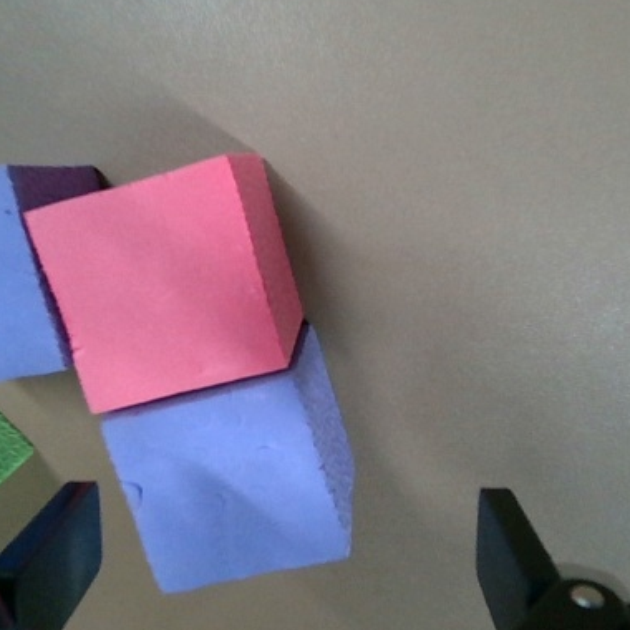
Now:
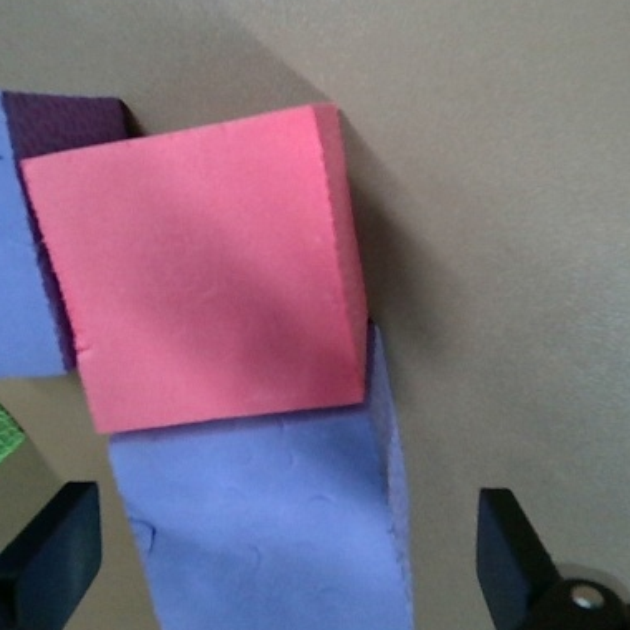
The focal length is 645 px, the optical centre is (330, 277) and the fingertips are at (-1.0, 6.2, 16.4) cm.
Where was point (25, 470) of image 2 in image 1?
[34, 477]
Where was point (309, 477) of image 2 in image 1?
[254, 432]
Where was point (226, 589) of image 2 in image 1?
[201, 532]
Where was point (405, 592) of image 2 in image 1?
[339, 518]
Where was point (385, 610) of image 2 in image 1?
[324, 534]
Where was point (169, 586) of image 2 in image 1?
[157, 535]
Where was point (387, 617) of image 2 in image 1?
[326, 540]
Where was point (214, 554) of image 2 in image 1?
[189, 504]
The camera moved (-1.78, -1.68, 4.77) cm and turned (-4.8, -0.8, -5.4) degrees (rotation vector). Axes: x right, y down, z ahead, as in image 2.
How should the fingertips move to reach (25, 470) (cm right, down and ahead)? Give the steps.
Same point in image 1: (34, 477)
Lens distortion: small
Corrected for the turn = (34, 477) rotated by (4.8, 0.8, 5.4) degrees = (36, 391)
Disparity in y = 391 − 470 = -79 px
Pixels from centre = 391 − 277 = 114 px
Depth = (focal length × move down − pixels from centre × move ahead) / disparity = (645 × (-1.68) − 114 × 4.77) / (-79) = (-1083.6 − 543.78) / (-79) = -1627.38 / (-79) = 20.6 cm
Right of the camera = (x − centre x) × depth / focal length = (25 − 330) × 20.6 / 645 = -9.7 cm
Down from the camera = (y − centre y) × depth / focal length = (470 − 277) × 20.6 / 645 = 6.2 cm
From the fingertips = (right, down, depth) − fingertips = (-9.7, 6.2, 20.6) − (-1.0, 6.2, 16.4) = (-8.7, 0.0, 4.2) cm
Between the fingers? no
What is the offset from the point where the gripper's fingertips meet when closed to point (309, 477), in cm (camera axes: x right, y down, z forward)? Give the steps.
Same point in image 1: (254, 432)
Lens distortion: small
Corrected for the turn = (254, 432) rotated by (4.8, 0.8, 5.4) degrees = (253, 368)
Disparity in y = 368 − 477 = -109 px
Pixels from centre = 368 − 277 = 91 px
Depth = (focal length × move down − pixels from centre × move ahead) / disparity = (645 × (-1.68) − 91 × 4.77) / (-109) = (-1083.6 − 434.07) / (-109) = -1517.67 / (-109) = 13.9 cm
Right of the camera = (x − centre x) × depth / focal length = (309 − 330) × 13.9 / 645 = -0.5 cm
Down from the camera = (y − centre y) × depth / focal length = (477 − 277) × 13.9 / 645 = 4.3 cm
From the fingertips = (right, down, depth) − fingertips = (-0.5, 4.3, 13.9) − (-1.0, 6.2, 16.4) = (0.5, -1.9, -2.5) cm
Between the fingers? no
